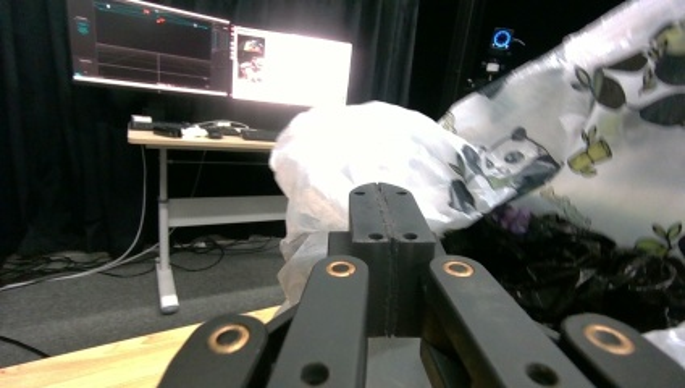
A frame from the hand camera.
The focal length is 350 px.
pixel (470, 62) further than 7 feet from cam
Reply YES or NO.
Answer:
NO
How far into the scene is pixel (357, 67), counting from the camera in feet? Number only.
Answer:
7.5
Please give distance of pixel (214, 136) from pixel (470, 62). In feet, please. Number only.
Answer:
3.6
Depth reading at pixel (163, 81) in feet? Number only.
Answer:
5.1
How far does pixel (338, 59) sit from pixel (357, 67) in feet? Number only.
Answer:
1.6
